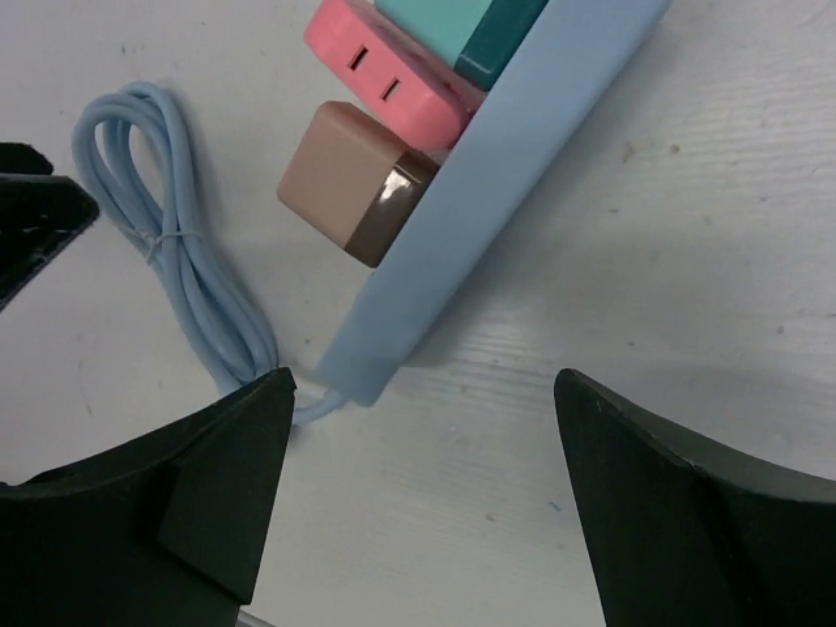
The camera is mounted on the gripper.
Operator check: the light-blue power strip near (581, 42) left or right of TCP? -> right
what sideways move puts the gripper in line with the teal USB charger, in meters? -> right 0.015 m
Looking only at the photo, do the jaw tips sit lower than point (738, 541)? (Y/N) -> N
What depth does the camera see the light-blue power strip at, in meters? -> 0.138 m
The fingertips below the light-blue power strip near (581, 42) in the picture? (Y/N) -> Y
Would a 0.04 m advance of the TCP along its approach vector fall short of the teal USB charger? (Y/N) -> Y
